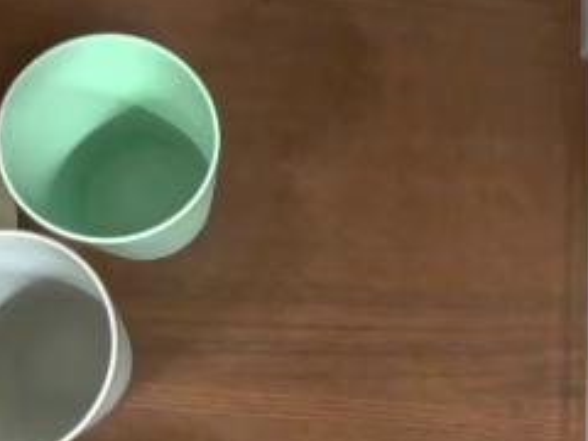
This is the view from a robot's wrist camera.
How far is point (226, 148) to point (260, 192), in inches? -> About 1.0 in apart.
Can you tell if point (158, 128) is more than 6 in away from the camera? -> Yep.
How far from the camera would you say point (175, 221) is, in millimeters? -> The depth is 281 mm.
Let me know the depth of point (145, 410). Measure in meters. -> The depth is 0.341 m.
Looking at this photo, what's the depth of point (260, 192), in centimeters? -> About 36.6 cm.
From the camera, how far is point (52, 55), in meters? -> Its depth is about 0.289 m.
